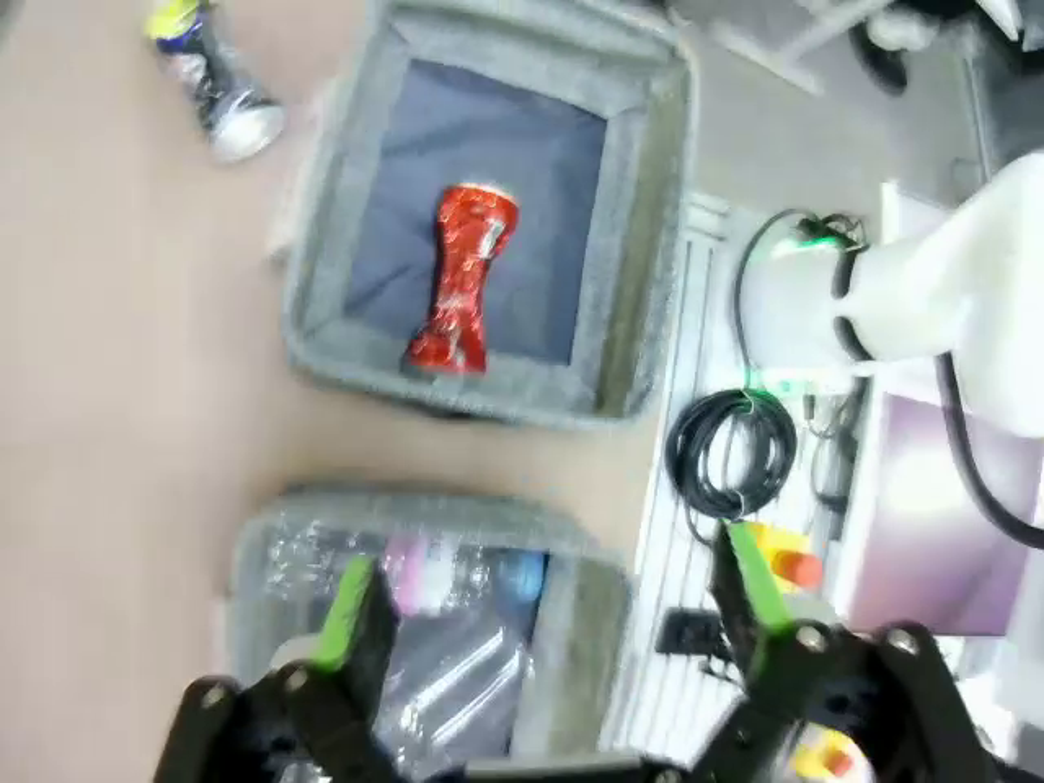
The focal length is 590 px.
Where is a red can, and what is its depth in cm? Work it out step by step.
Pixel: (460, 278)
Endpoints: (444, 372), (484, 185)
Span in the image = √((484 − 444)² + (372 − 185)²) = 191 px
Physical span ≈ 11.7 cm
Depth = focal length × physical span ÷ span in the image = 590 × 11.7 ÷ 191 = 36.1 cm
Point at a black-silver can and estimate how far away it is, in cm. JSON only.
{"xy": [214, 90], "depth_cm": 29.1}
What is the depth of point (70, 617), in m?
0.31
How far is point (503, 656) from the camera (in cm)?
40.4
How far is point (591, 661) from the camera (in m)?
0.35
